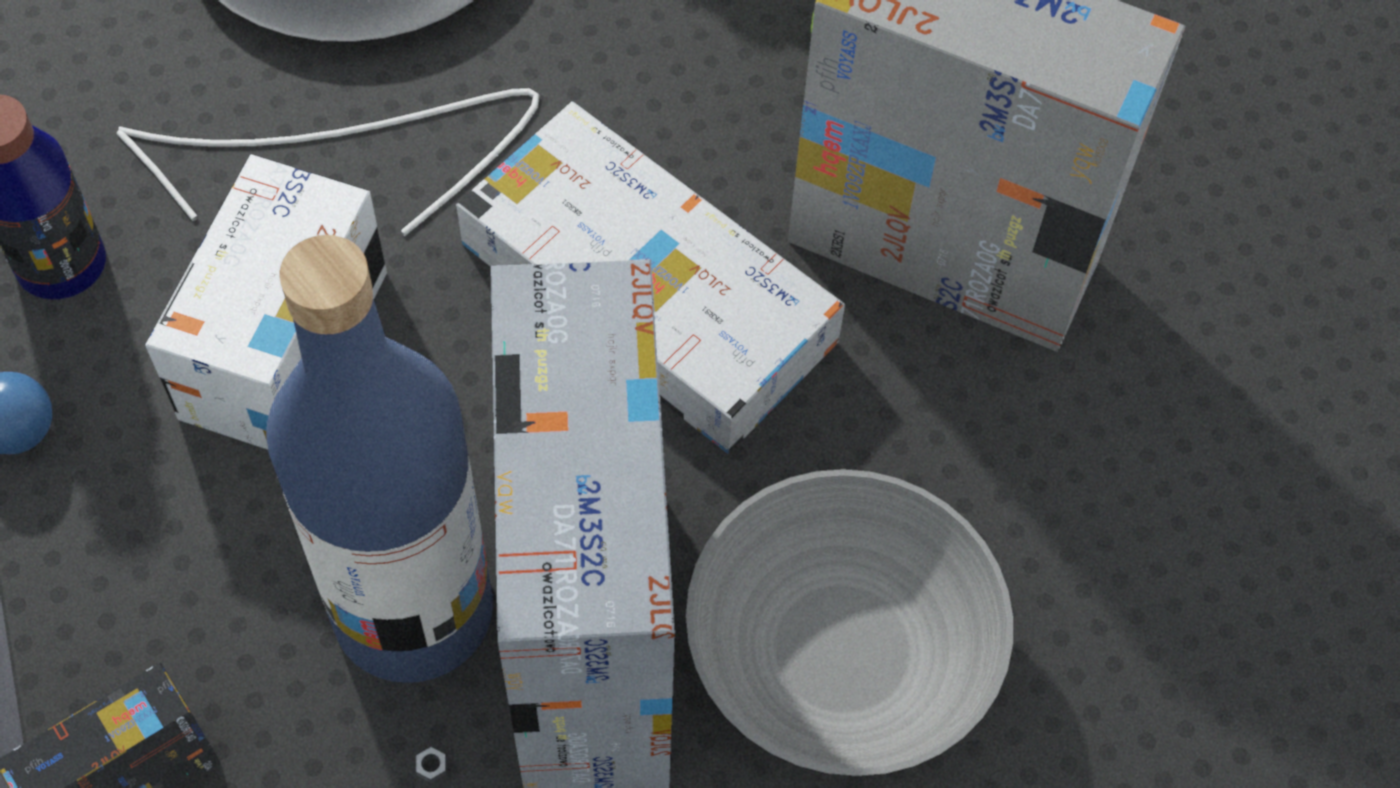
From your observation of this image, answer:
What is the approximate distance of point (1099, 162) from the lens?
35.12 inches

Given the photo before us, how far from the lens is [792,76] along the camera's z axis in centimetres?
111.1

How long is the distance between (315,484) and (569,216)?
11.30 inches

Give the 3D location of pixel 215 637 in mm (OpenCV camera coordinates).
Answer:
(-227, 114, 949)

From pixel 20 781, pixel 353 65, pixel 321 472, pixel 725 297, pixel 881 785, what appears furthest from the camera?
pixel 353 65

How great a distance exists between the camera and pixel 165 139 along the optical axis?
1.078m

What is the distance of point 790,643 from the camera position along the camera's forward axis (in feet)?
3.119

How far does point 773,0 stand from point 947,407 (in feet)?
0.884

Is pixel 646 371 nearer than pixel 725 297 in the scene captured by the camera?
Yes

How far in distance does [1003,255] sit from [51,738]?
488mm

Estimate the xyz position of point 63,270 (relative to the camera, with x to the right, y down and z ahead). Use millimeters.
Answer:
(-318, -62, 1013)

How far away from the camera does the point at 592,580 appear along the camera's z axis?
75.1 centimetres

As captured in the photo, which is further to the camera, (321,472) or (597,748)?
(597,748)

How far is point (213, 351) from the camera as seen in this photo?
0.935 metres

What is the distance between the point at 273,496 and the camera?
3.230ft

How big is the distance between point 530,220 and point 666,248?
7.0 cm

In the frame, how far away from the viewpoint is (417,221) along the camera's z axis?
3.469ft

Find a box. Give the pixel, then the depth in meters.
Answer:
[976, 146], 0.922 meters
